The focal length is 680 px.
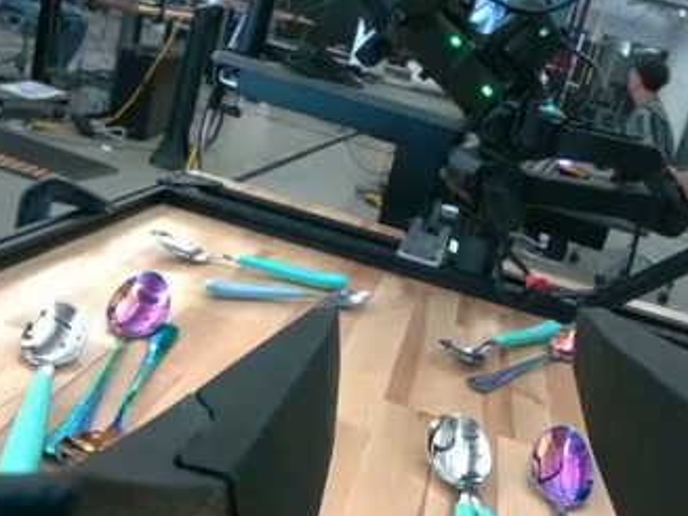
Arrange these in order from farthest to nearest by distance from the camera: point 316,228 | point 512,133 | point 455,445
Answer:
point 316,228
point 512,133
point 455,445

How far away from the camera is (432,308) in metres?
0.697

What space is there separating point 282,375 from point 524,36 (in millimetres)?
666

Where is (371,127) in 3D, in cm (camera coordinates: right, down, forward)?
(4.6, -21.2, 110.0)

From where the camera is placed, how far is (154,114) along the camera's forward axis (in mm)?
4466

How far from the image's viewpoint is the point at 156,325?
52.0cm

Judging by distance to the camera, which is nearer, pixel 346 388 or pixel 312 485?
pixel 312 485

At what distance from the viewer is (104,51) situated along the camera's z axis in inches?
189.95

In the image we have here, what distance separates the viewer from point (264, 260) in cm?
70.0

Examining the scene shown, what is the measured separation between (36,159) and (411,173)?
10.255ft

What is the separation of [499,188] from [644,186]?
199 millimetres

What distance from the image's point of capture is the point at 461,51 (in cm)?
67.1

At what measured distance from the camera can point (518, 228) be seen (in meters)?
0.742

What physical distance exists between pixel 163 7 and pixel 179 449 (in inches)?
192.49

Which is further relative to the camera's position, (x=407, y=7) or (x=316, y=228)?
(x=316, y=228)

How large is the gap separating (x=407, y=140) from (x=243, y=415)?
1030mm

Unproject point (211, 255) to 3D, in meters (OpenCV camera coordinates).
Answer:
(-0.131, -0.003, 0.695)

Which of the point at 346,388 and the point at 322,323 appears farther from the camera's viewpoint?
the point at 346,388

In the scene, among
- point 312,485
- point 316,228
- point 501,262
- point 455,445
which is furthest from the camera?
point 316,228

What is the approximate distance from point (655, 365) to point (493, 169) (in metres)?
0.657

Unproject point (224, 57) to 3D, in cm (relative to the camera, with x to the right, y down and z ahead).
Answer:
(-20.7, -35.0, 119.0)

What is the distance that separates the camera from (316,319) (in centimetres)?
10.1

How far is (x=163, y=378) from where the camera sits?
0.474 meters
